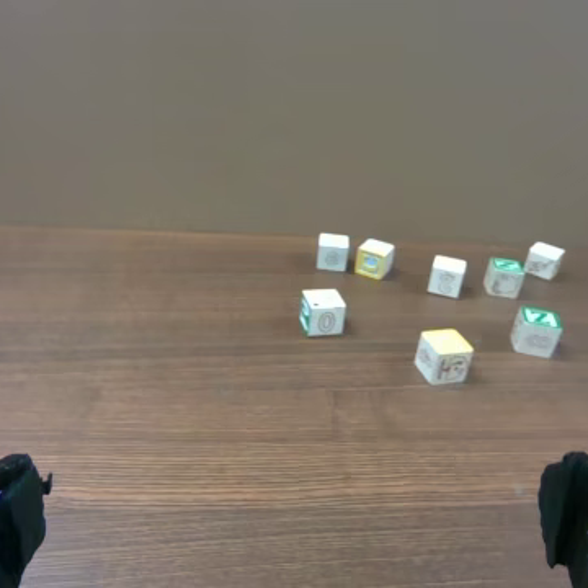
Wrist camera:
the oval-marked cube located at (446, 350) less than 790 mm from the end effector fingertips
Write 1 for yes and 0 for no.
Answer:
1
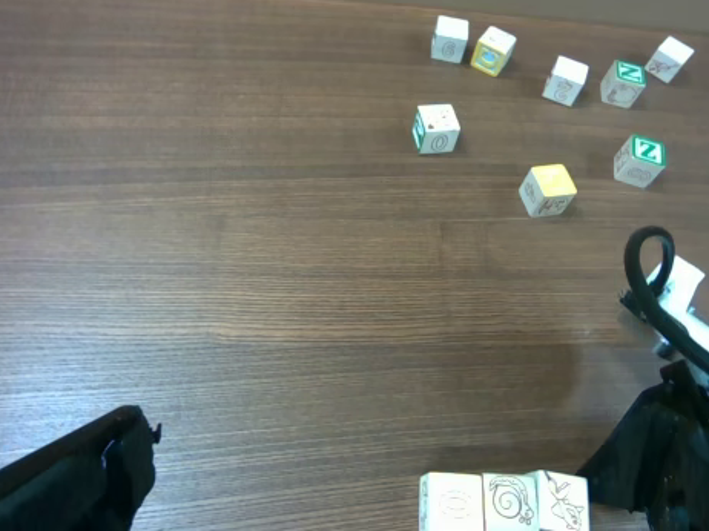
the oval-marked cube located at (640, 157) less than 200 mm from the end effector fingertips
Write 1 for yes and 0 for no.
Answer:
0
